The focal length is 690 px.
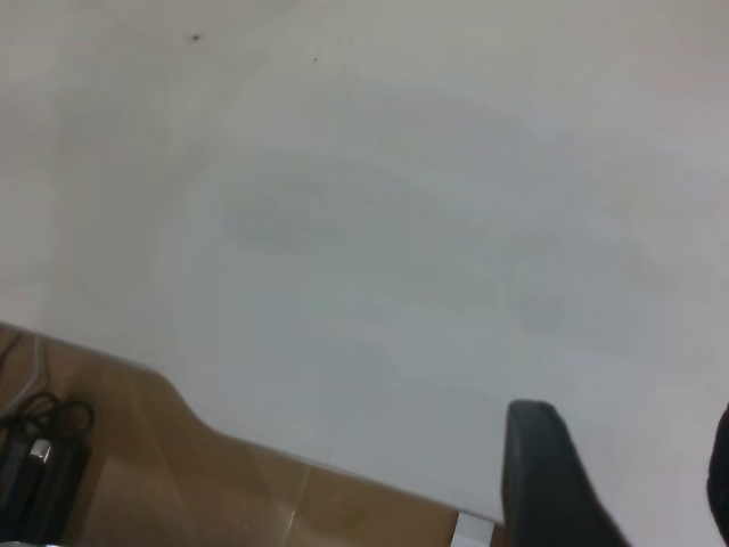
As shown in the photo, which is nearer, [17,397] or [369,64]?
[369,64]

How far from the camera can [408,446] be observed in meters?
0.415

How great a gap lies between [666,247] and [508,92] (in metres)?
0.155

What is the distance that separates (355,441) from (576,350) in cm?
15.0

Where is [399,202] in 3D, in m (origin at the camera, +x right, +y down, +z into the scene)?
(0.028, -0.053, 0.473)

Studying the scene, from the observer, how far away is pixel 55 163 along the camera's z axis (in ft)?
1.561

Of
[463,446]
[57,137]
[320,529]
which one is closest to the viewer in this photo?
[463,446]

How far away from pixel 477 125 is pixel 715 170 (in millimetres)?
166

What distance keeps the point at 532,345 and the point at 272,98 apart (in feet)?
0.820

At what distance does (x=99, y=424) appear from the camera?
49.73 inches

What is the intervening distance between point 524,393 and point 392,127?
0.676ft

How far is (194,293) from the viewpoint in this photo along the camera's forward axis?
44.6cm

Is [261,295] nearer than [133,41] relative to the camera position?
Yes

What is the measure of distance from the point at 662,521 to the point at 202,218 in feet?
1.110

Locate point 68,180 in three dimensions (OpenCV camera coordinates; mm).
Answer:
(-195, -67, 471)

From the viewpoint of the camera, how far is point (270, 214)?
46.7cm

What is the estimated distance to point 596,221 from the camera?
470 mm

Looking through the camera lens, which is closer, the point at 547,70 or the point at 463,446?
the point at 463,446

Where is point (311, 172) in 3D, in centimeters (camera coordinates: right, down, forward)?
(-3.2, -7.4, 47.9)

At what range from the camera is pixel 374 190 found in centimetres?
47.5

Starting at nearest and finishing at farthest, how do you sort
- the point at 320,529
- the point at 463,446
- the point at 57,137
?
the point at 463,446
the point at 57,137
the point at 320,529

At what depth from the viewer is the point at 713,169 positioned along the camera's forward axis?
485 millimetres

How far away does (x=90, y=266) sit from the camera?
1.480ft
